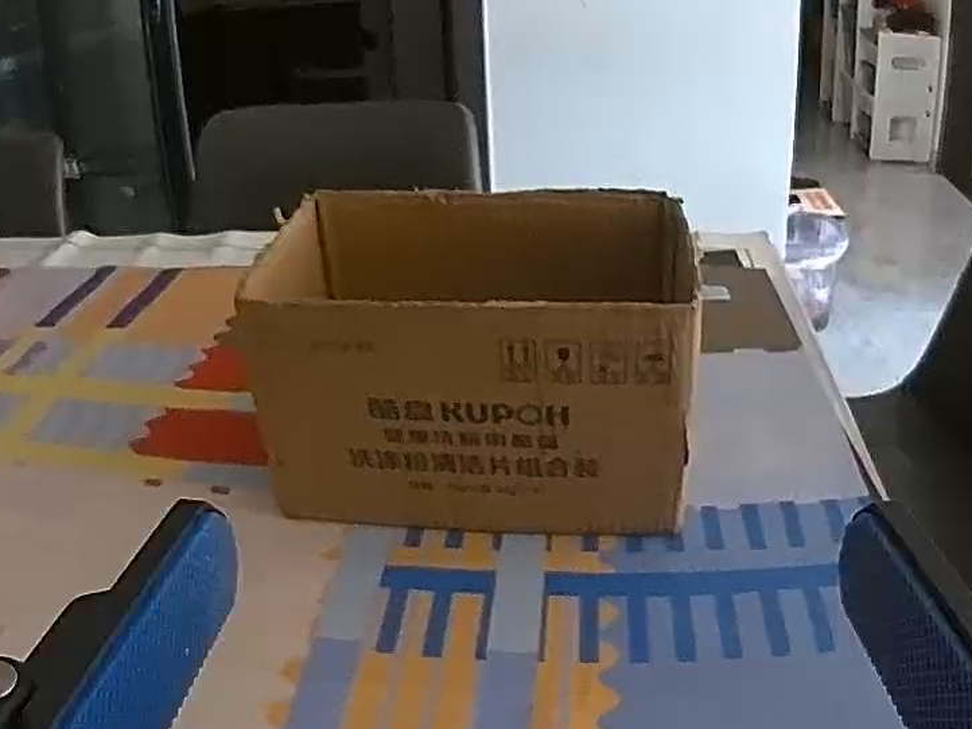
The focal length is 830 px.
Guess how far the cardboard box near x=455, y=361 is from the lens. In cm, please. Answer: Around 40.0 cm
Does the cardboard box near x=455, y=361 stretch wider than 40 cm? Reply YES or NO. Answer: NO
